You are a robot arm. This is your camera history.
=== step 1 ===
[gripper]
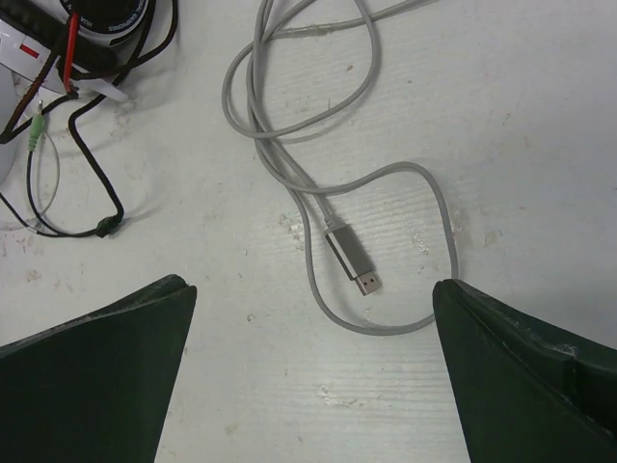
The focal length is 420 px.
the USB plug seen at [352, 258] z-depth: 26.2 centimeters
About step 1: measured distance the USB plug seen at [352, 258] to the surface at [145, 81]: 23.5 centimeters
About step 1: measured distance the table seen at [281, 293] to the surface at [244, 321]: 3.6 centimeters
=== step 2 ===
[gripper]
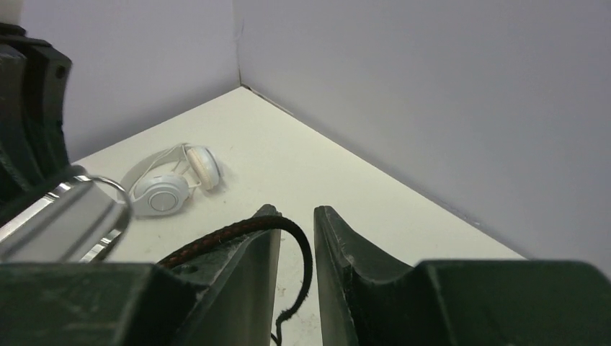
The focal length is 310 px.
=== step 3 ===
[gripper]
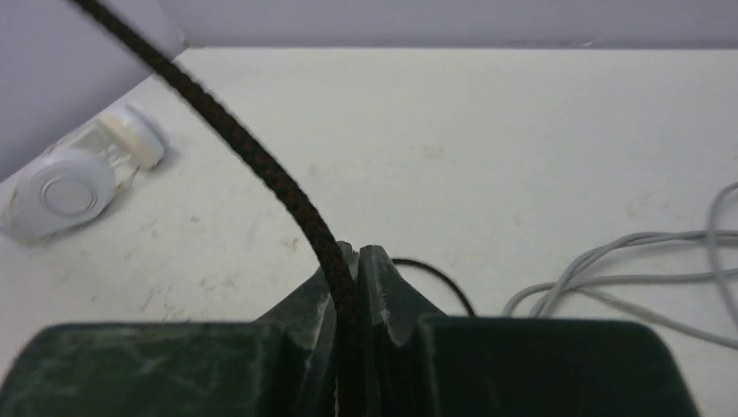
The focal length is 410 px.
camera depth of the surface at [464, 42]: 53.5 centimeters
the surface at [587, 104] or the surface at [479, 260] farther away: the surface at [587, 104]
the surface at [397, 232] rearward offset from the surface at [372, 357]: 25.0 centimeters
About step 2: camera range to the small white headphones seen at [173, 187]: 54.5 centimeters
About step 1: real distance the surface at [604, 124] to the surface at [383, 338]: 17.3 centimeters
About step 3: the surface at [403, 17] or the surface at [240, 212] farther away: the surface at [403, 17]
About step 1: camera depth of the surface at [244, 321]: 30.1 centimeters
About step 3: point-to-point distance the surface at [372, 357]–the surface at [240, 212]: 34.4 centimeters
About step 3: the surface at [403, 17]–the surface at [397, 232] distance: 35.1 centimeters
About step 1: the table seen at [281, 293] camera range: 29.1 centimeters
